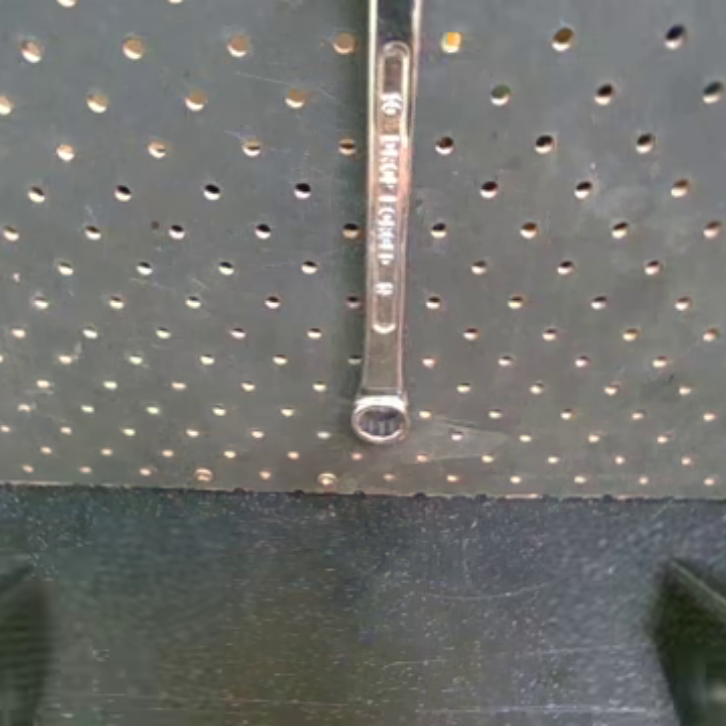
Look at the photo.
Suppose the image were accidentally flipped left-to-right. On which side of centre would the pegboard at (x=35, y=188) then be, left or right?
1. right
2. left
Answer:
1
The pegboard at (x=35, y=188) never gets reached by a sideways scan starting at the image centre if the scan goes which way, left or right?
1. right
2. left
Answer:
1
